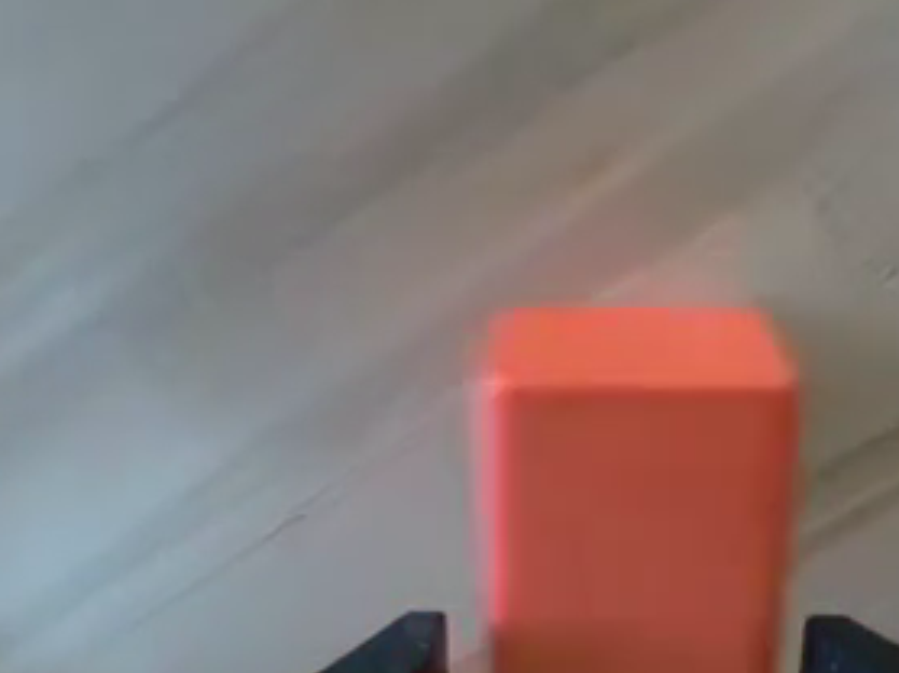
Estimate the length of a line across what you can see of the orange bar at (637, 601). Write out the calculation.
Real span ~ 2.8 cm
Endpoints: (489, 601), (777, 601)
Span in the image = 777 - 489 = 288 px
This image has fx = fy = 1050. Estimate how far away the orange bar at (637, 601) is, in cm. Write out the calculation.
Depth = focal length * real span / span in the image = 1050 * 2.8 / 288 = 10.2 cm
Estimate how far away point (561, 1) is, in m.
0.107
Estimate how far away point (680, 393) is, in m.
0.093
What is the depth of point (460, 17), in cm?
10.8
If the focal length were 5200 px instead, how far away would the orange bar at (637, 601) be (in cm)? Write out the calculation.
Depth = focal length * real span / span in the image = 5200 * 2.8 / 288 = 50.6 cm
